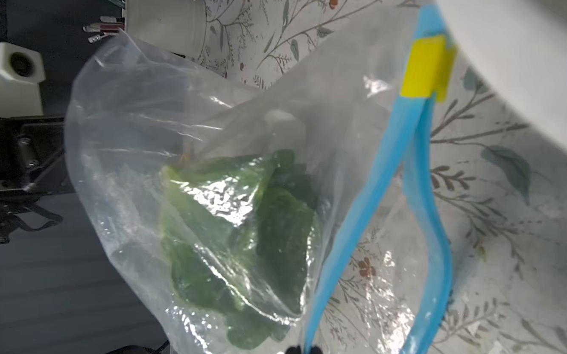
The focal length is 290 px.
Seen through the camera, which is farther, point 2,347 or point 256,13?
point 2,347

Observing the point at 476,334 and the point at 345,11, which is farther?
the point at 345,11

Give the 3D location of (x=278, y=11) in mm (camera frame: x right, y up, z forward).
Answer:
(-4, 150, 297)

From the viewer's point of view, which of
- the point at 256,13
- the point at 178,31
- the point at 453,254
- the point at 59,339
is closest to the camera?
the point at 453,254

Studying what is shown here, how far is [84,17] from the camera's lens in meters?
0.617

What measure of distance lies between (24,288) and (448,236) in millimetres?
773

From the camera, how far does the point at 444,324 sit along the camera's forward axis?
132 millimetres

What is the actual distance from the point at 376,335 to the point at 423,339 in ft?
0.112

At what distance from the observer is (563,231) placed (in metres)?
0.096

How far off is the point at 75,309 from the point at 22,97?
1.698 ft

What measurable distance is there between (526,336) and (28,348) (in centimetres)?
84.3

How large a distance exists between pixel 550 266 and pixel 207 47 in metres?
0.517

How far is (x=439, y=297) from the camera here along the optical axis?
0.442 feet

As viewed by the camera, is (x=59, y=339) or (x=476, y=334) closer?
(x=476, y=334)

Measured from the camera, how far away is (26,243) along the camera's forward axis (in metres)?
0.598

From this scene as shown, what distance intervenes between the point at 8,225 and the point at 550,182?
1.454ft

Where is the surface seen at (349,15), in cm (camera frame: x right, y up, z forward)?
(4.6, 10.4, 20.5)

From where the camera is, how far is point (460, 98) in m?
0.133

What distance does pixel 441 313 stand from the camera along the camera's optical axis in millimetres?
133

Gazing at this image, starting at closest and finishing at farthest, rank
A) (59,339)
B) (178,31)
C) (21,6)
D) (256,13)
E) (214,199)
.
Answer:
(214,199) → (256,13) → (178,31) → (21,6) → (59,339)

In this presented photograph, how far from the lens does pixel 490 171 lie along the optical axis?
0.119 metres

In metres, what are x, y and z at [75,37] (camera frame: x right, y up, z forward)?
(-0.397, 0.247, 0.611)

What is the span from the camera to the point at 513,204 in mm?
111
